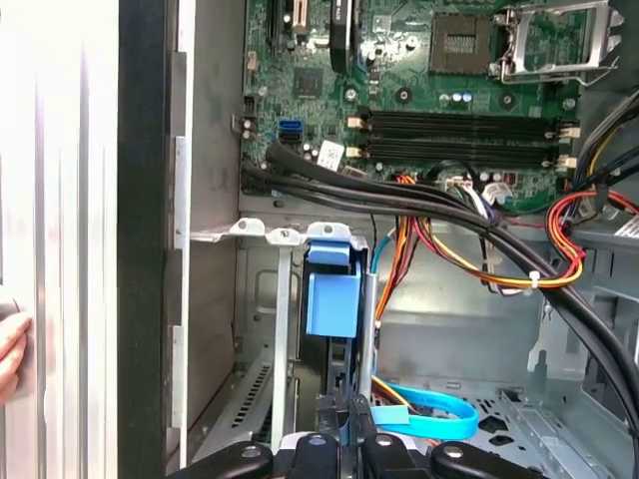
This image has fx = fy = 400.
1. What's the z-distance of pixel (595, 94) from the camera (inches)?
11.4in.
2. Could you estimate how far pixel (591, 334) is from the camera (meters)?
0.206m.
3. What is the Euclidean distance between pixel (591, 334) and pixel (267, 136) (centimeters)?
24.3cm.
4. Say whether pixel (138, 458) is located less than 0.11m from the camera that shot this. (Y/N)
N.
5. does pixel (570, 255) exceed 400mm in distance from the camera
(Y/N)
N.
